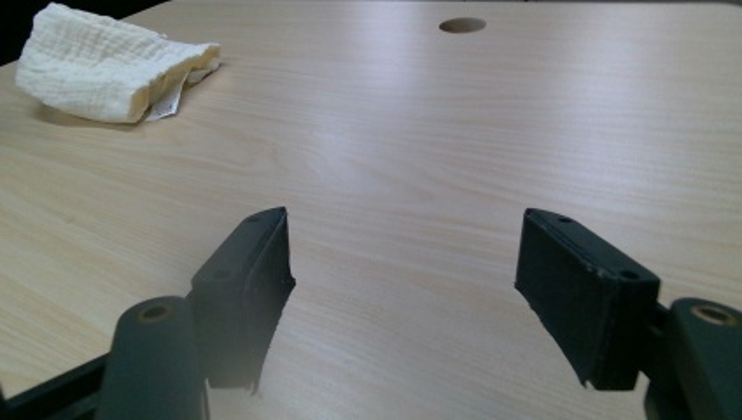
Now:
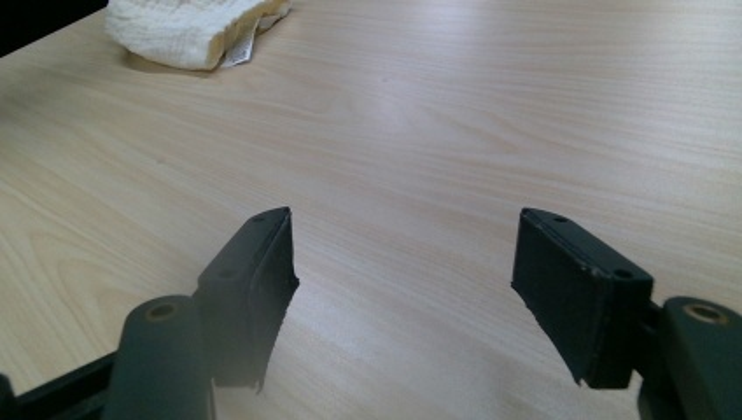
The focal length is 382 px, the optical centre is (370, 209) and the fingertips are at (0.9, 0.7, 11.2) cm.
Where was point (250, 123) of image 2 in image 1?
[172, 177]
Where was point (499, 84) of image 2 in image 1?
[418, 136]
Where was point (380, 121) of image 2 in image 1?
[307, 173]
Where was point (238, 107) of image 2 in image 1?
[161, 161]
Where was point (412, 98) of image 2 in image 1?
[337, 150]
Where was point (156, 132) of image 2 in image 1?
[68, 189]
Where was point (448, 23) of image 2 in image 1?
[371, 78]
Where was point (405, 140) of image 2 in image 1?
[329, 192]
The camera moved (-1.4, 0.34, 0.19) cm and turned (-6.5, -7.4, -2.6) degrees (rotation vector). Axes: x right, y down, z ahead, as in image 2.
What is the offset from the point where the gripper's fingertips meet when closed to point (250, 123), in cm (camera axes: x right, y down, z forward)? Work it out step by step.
Match in image 1: (172, 177)
Lens distortion: small
Corrected for the turn = (172, 177) rotated by (6.5, 7.4, 2.6) degrees = (231, 128)
Parallax in x = 231 - 250 = -19 px
Pixels from centre = 231 - 370 = -139 px
Depth = (focal length · move right - pixels from centre · move ahead) / parallax = (382 · (-1.4) - (-139) · 0.19) / (-19) = (-534.8 - (-26.41)) / (-19) = -508.39 / (-19) = 26.8 cm
Right of the camera = (x - centre x) · depth / focal length = (250 - 370) · 26.8 / 382 = -8.4 cm
Down from the camera = (y - centre y) · depth / focal length = (123 - 209) · 26.8 / 382 = -6.0 cm
From the fingertips = (right, down, depth) - fingertips = (-8.4, -6.0, 26.8) - (0.9, 0.7, 11.2) = (-9.3, -6.7, 15.6) cm
Is that point where the fingertips would close? no
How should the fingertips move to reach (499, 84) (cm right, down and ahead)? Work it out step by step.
Match in image 1: (418, 136)
Lens distortion: small
Corrected for the turn = (418, 136) rotated by (6.5, 7.4, 2.6) degrees = (476, 91)
Parallax in x = 476 - 499 = -23 px
Pixels from centre = 476 - 370 = 106 px
Depth = (focal length · move right - pixels from centre · move ahead) / parallax = (382 · (-1.4) - 106 · 0.19) / (-23) = (-534.8 - 20.14) / (-23) = -554.94 / (-23) = 24.1 cm
Right of the camera = (x - centre x) · depth / focal length = (499 - 370) · 24.1 / 382 = 8.1 cm
Down from the camera = (y - centre y) · depth / focal length = (84 - 209) · 24.1 / 382 = -7.9 cm
From the fingertips = (right, down, depth) - fingertips = (8.1, -7.9, 24.1) - (0.9, 0.7, 11.2) = (7.2, -8.6, 12.9) cm
Is that point where the fingertips would close? no
